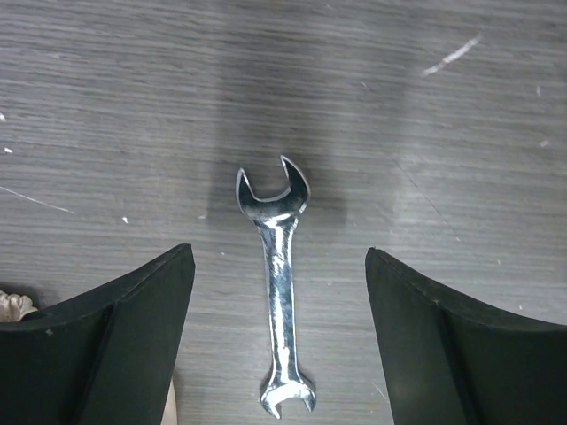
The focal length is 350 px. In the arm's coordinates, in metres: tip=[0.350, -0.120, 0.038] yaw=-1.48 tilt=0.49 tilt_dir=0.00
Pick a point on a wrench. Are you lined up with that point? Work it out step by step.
Wrench: pixel (275, 216)
Spot straight below the gripper: (276, 231)
Offset right in the image ≈ -0.001 m
Offset up in the image ≈ 0.008 m
Image right, in the arm's axes = (cos(yaw), sin(yaw)) = (cos(-1.48), sin(-1.48)) = (0.091, -0.996)
Image up, in the arm's axes = (-sin(yaw), cos(yaw)) = (0.996, 0.091)
Move = offset right × image right + offset up × image up = -0.001 × (0.091, -0.996) + 0.008 × (0.996, 0.091) = (0.008, 0.002) m
New position = tip + move = (0.350, -0.120) + (0.008, 0.002) = (0.358, -0.118) m
Length of the move = √(0.008² + 0.002²) = 0.008 m
Lined up (within 0.02 m)? 0.008 < 0.02, so yes
